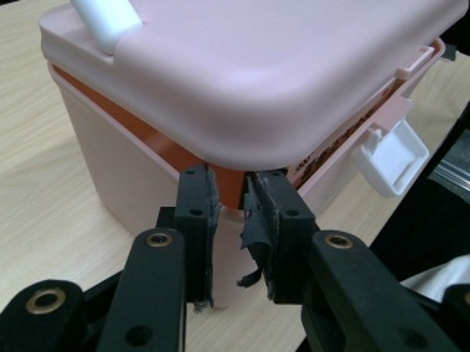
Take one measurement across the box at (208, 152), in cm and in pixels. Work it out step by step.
Real size ≈ 20.7 cm
Endpoints: (84, 152), (425, 152)
Size in the image = 425 - 84 = 341 px
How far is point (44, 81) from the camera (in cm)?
37.0
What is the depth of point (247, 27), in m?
0.119
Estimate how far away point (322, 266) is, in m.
0.067
